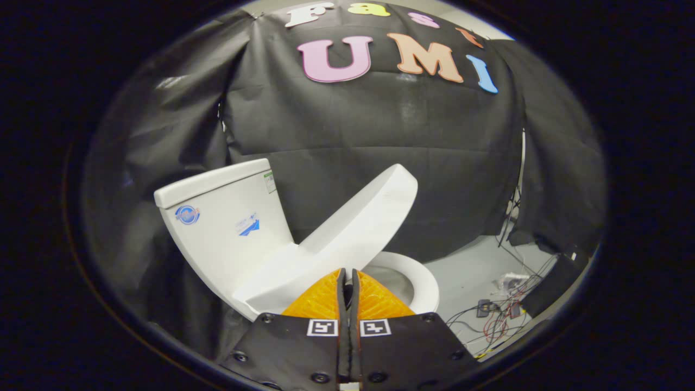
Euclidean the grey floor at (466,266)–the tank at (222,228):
993 mm
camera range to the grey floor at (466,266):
706 mm
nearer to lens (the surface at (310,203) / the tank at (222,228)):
the tank at (222,228)
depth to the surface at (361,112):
588 mm
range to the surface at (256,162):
414 mm
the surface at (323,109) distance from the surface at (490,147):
767 mm
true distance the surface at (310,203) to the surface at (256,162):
344 mm
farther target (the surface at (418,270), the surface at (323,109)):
the surface at (323,109)
